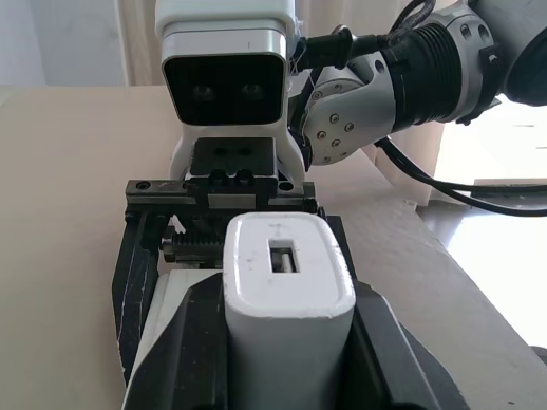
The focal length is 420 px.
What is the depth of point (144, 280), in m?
0.15
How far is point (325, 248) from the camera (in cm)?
8.3
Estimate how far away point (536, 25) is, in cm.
20.0
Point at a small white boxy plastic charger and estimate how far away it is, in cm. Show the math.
Position in the image: (284, 338)
Endpoints: (229, 346), (343, 346)
Size in the image = 343 - 229 = 114 px
Physical size ≈ 1.9 cm
Depth = focal length · physical size / size in the image = 420 · 1.9 / 114 = 7.0 cm
